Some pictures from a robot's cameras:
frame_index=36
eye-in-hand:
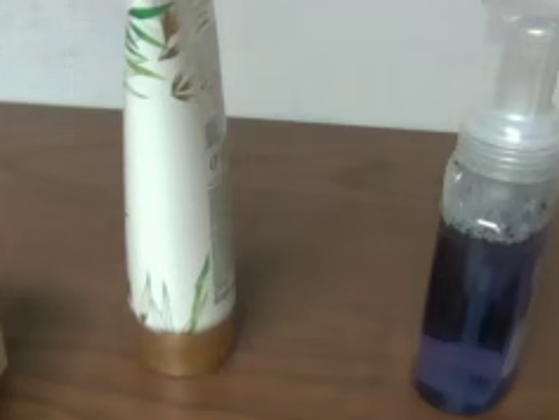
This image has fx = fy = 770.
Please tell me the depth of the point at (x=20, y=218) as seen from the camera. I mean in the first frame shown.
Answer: About 468mm.
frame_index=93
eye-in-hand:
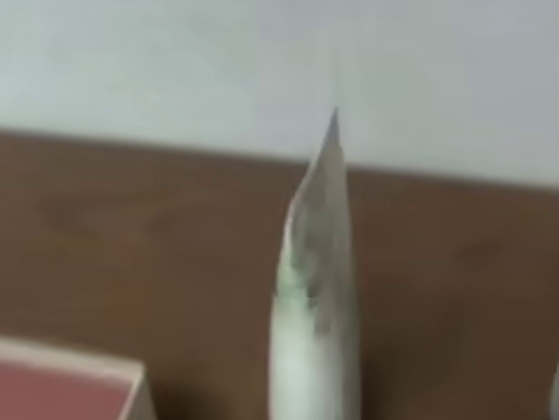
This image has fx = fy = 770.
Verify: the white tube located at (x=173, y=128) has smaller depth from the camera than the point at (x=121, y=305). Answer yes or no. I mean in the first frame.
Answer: Yes.
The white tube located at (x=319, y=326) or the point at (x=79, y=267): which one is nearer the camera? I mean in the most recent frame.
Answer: The white tube located at (x=319, y=326).
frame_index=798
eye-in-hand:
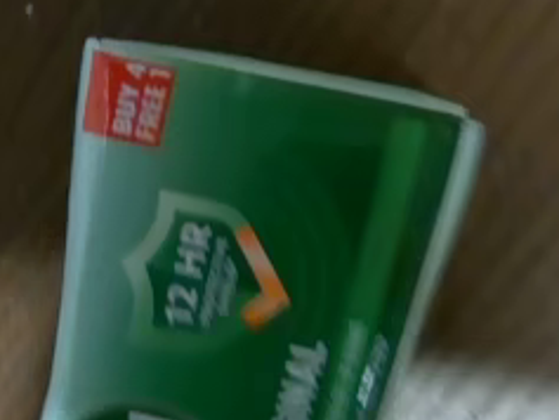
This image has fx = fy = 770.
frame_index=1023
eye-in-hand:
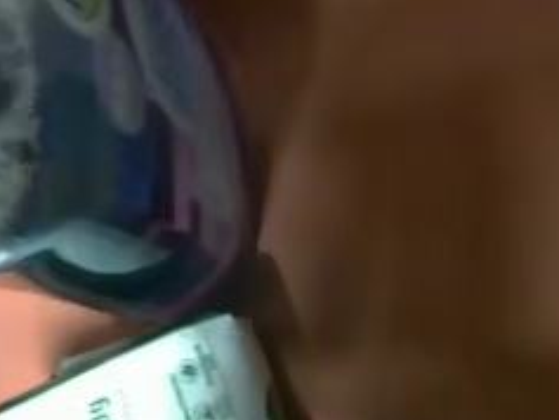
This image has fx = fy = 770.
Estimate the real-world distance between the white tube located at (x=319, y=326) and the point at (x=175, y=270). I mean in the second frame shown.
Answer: About 240mm.
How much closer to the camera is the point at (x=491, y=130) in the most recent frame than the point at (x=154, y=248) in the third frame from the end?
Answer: 398mm.
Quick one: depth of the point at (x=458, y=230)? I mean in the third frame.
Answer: About 128mm.
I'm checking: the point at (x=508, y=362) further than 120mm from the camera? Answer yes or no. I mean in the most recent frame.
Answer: Yes.
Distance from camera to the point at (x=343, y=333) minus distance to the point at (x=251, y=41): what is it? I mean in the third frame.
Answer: About -27mm.
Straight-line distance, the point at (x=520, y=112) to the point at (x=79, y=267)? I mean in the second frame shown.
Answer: About 345mm.
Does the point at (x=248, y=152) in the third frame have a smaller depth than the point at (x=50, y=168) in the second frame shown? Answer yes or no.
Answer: Yes.
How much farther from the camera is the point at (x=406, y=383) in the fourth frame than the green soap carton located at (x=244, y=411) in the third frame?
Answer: 57mm.
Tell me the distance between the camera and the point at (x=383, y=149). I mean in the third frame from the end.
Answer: About 631mm.
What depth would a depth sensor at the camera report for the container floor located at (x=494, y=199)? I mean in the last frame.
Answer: About 162mm.
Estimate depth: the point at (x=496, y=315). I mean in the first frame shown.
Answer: About 308mm.
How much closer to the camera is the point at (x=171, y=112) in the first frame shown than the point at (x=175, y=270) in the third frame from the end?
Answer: 262mm.
